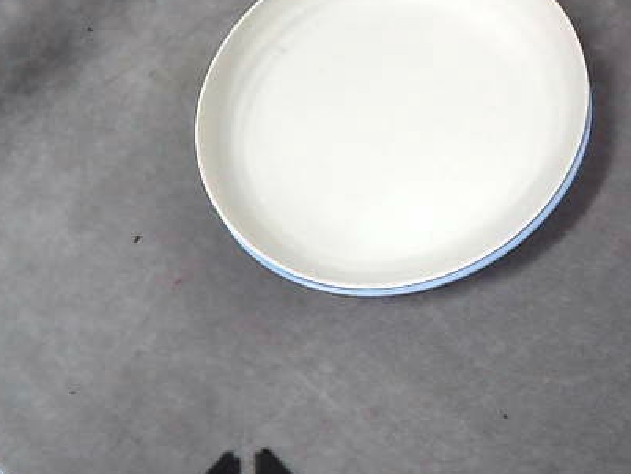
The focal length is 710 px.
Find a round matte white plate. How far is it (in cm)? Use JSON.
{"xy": [394, 114], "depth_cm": 39.2}
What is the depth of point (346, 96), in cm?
40.6
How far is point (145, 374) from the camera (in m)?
0.39
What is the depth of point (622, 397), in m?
0.31
